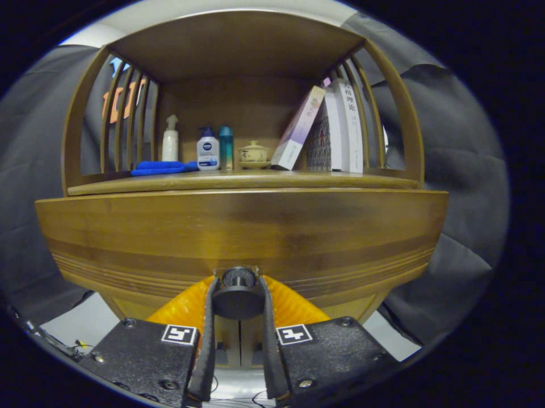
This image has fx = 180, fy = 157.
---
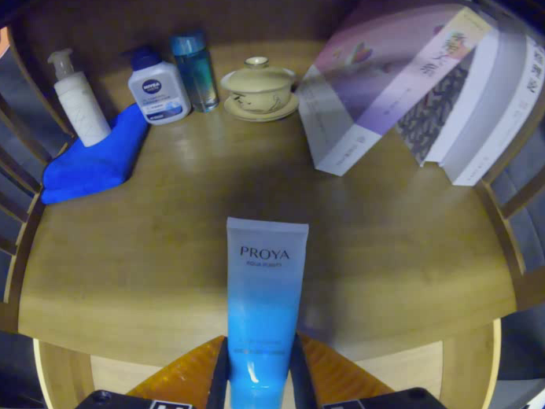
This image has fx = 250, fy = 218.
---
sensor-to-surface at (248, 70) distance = 0.235 metres
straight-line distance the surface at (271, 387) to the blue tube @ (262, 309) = 0.052 metres
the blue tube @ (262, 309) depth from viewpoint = 0.104 metres
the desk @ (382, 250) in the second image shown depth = 0.184 metres
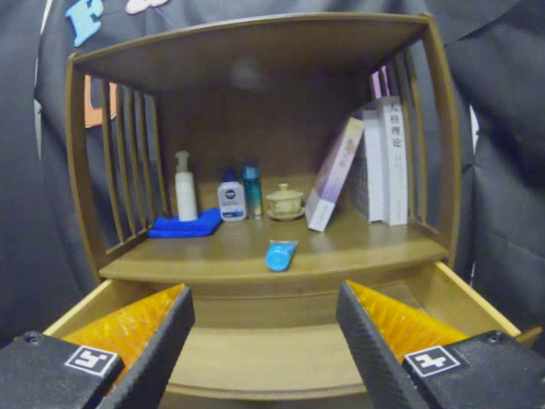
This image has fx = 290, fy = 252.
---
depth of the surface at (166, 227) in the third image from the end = 0.121 metres
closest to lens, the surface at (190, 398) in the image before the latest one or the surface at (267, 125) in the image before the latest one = the surface at (190, 398) in the image before the latest one
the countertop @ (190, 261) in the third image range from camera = 0.439 metres
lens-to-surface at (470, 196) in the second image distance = 0.214 metres
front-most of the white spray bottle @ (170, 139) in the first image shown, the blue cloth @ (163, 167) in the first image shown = the blue cloth
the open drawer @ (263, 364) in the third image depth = 0.339 metres
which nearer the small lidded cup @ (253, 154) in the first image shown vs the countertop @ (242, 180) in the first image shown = the countertop
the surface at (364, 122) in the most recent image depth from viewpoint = 0.488 metres
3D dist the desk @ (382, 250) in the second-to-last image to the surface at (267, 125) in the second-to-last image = 0.194 metres
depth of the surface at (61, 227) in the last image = 1.014 metres
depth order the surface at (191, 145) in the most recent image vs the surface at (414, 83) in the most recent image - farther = the surface at (191, 145) in the most recent image
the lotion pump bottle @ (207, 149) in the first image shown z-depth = 0.432 metres
